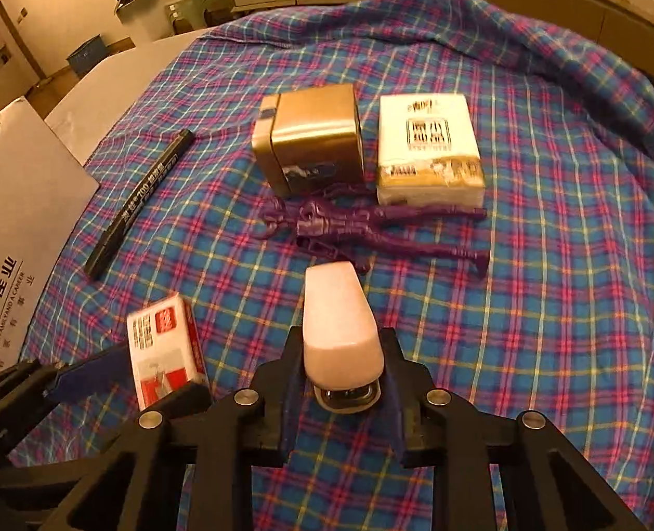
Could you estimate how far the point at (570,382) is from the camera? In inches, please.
4.1 inches

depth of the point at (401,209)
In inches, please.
6.0 inches

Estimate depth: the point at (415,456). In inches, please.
2.6 inches

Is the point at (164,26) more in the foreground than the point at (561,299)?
No

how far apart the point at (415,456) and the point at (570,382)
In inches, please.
3.8 inches

